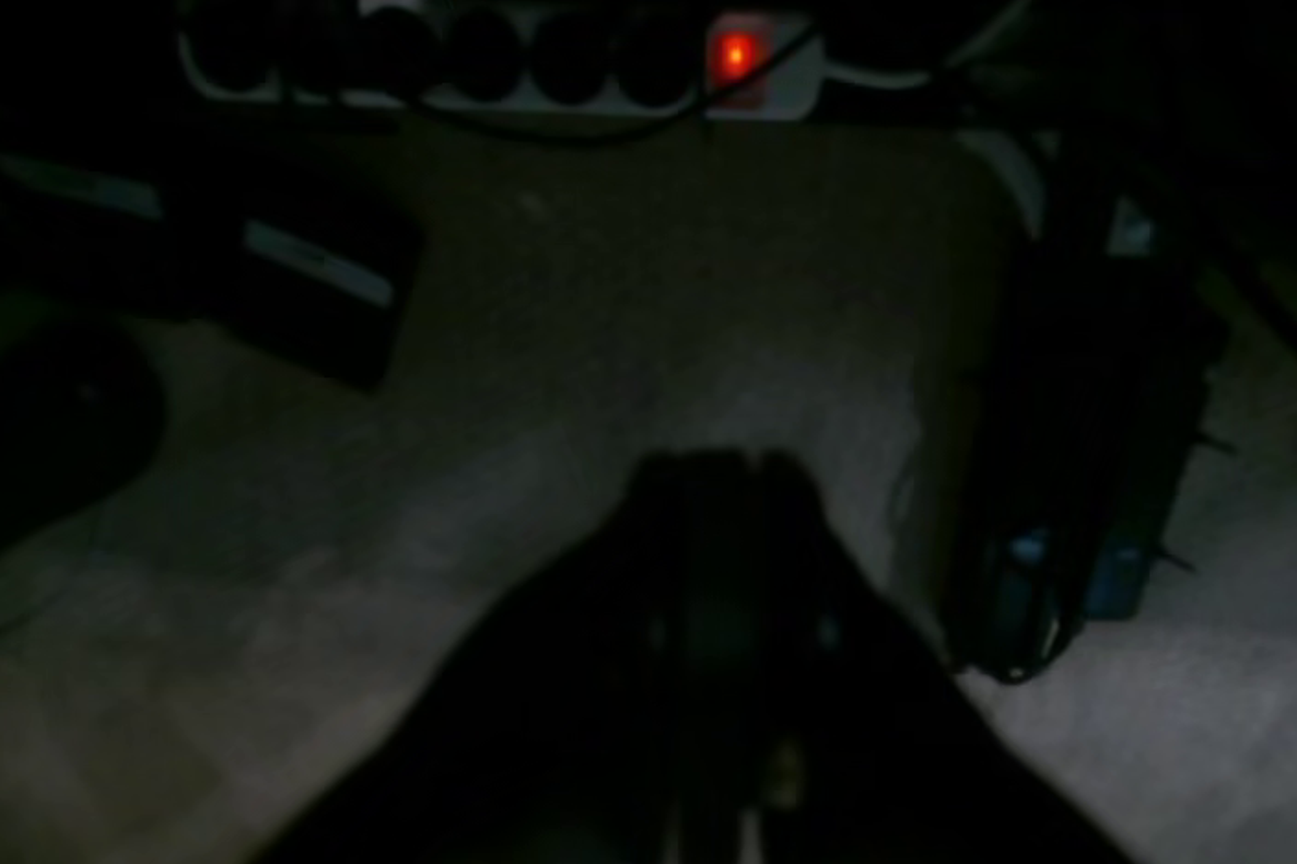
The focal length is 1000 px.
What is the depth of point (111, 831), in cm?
77.4
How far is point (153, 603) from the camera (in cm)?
65.7
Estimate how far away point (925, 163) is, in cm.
49.0
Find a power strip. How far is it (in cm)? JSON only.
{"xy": [503, 58], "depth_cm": 39.8}
